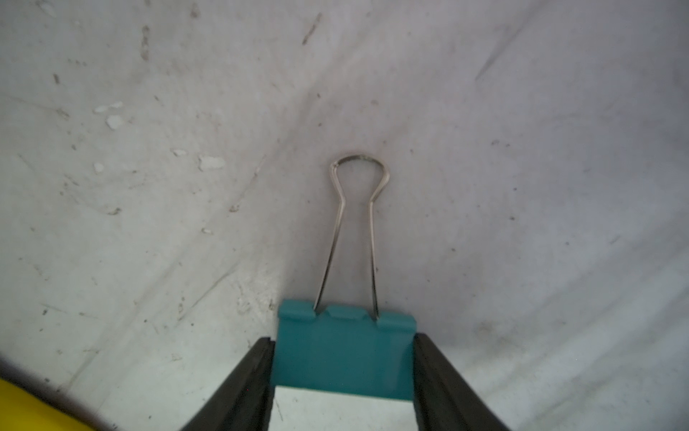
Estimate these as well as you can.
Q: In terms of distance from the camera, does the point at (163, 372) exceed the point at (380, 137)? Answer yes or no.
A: yes
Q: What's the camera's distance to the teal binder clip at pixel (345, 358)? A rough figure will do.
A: 9 centimeters
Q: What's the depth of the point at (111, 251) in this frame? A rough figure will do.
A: 10 centimeters
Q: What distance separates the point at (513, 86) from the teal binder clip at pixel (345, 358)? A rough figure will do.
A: 10 centimeters
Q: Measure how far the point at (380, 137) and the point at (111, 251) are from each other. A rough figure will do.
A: 12 centimeters
